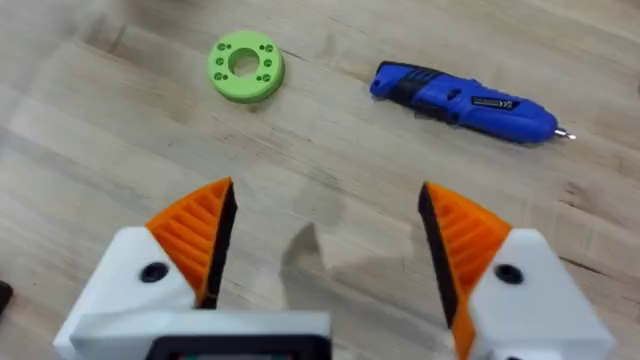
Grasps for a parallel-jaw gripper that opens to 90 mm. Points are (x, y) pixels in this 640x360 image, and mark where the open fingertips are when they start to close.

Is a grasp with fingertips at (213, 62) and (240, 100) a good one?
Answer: No

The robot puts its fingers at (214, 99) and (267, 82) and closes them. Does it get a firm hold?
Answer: No

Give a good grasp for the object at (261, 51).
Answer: [[233, 116], [248, 65]]

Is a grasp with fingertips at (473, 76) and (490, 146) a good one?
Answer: Yes

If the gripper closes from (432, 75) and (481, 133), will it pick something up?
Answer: No

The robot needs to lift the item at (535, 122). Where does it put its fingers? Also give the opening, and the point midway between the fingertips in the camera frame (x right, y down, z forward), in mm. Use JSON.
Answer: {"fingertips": [[451, 132], [467, 76]], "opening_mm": 72, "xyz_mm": [155, -81, 421]}

